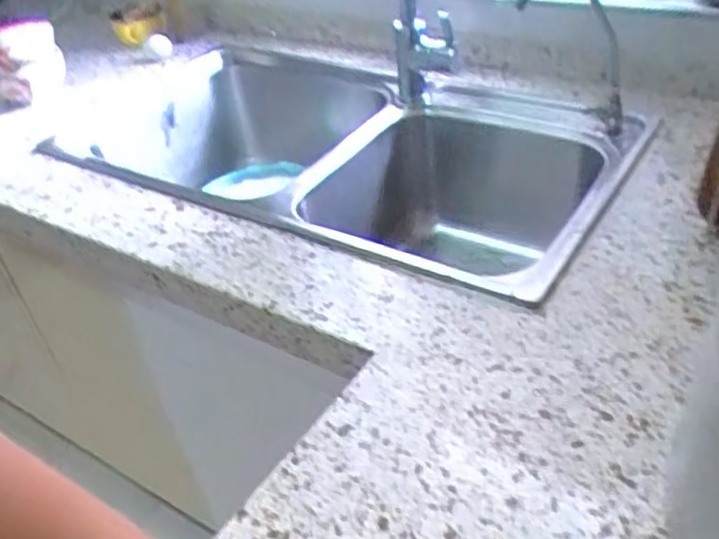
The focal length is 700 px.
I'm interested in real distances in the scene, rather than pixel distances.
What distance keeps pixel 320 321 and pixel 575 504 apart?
0.27 m

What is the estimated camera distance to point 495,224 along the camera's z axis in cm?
106.4

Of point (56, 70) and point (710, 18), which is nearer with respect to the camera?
point (710, 18)

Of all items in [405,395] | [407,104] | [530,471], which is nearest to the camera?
[530,471]

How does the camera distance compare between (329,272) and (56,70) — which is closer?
(329,272)

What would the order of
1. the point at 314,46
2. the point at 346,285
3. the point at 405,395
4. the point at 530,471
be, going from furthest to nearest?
the point at 314,46
the point at 346,285
the point at 405,395
the point at 530,471

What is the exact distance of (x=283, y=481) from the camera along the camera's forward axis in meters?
0.50

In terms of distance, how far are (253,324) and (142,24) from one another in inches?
28.79

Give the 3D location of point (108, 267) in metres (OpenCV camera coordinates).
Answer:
(-0.286, -0.003, 0.792)

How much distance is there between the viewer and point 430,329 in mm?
610

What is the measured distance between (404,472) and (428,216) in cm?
64.4

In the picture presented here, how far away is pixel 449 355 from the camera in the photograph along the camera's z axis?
58.3 cm

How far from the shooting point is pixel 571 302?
61.3cm

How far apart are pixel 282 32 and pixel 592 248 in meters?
0.74

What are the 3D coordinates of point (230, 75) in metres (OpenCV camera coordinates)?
(-0.210, -0.314, 1.129)

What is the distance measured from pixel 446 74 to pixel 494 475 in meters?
0.59

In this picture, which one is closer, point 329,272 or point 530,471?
point 530,471

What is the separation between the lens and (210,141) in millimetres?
1183

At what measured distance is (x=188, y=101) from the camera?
110.5 centimetres

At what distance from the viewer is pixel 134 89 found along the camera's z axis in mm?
1119

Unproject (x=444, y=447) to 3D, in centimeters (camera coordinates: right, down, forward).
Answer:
(6.2, 13.0, 51.1)

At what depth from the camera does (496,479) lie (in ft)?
1.59

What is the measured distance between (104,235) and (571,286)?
1.653 ft
